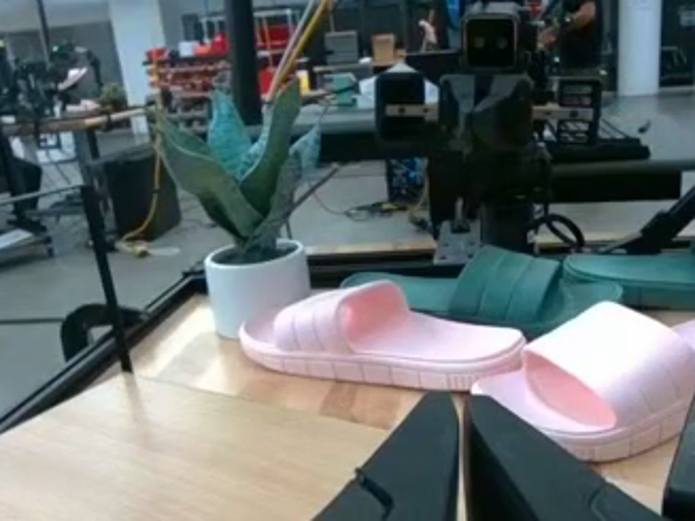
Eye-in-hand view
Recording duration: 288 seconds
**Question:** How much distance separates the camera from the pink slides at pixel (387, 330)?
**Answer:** 23.1 in

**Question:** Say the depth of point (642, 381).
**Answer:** 15.7 in

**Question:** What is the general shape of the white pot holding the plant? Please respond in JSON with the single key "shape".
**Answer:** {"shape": "cylindrical"}

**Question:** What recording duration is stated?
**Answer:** The stated recording duration is 288 seconds.

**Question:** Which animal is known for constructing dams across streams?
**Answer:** The beaver

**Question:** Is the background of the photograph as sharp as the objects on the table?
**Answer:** No, the background appears blurrier than the objects on the table.

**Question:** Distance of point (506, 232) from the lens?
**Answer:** 28.5 in

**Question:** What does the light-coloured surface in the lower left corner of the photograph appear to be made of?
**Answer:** It appears to be made of wood or a wood-effect material.

